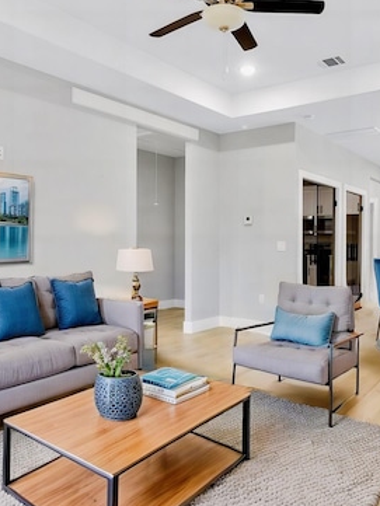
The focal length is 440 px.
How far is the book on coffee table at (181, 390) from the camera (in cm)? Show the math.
Edges: (143, 392), (209, 387)
Physical size ≈ 35.4 cm
Apparent size = √((209 − 143)² + (392 − 387)²) = 66 px
Distance = focal length × physical size ÷ apparent size = 440 × 35.4 ÷ 66 = 236.0 cm
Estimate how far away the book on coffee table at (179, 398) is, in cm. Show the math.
Edges: (142, 387), (209, 387)
Physical size ≈ 35.8 cm
Apparent size = 209 − 142 = 67 px
Distance = focal length × physical size ÷ apparent size = 440 × 35.8 ÷ 67 = 235.1 cm
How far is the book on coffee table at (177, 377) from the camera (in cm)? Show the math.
Edges: (141, 377), (205, 378)
Physical size ≈ 35.2 cm
Apparent size = √((205 − 141)² + (378 − 377)²) = 64 px
Distance = focal length × physical size ÷ apparent size = 440 × 35.2 ÷ 64 = 242.0 cm
